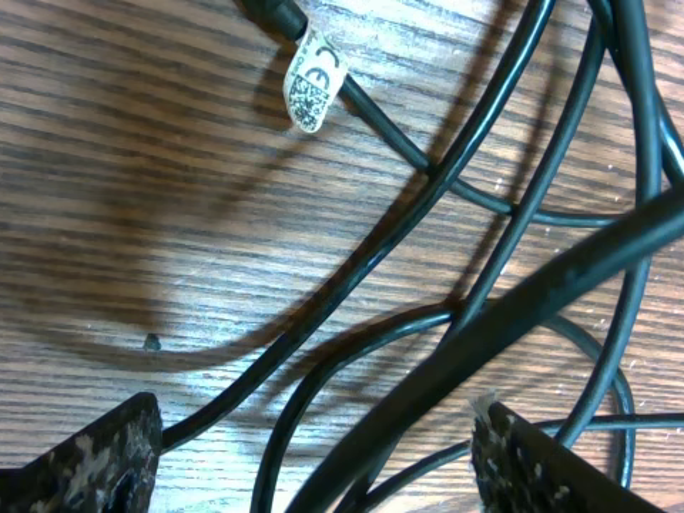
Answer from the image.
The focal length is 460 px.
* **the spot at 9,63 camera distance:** 8.4 cm
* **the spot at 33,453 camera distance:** 11.3 cm
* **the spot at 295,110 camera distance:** 8.3 cm
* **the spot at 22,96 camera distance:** 8.6 cm
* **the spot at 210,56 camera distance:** 9.1 cm
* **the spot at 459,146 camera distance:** 10.4 cm
